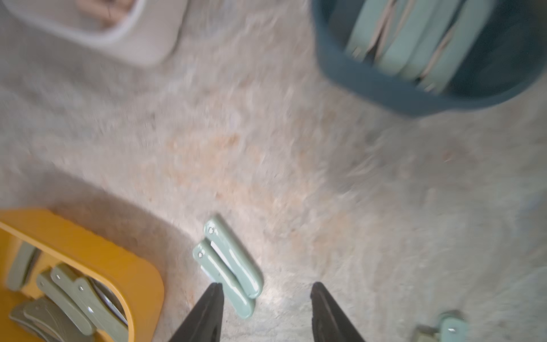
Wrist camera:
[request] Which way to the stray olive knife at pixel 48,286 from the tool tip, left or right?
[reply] Left.
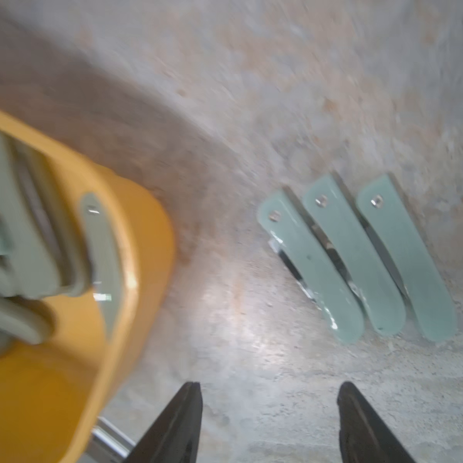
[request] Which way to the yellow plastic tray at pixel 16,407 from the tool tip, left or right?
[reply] Left.
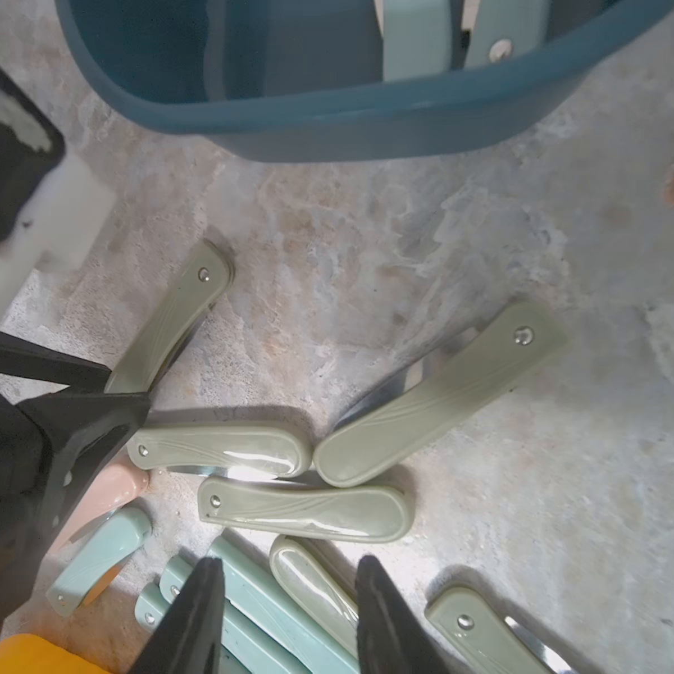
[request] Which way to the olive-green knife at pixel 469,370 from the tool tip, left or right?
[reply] Right.
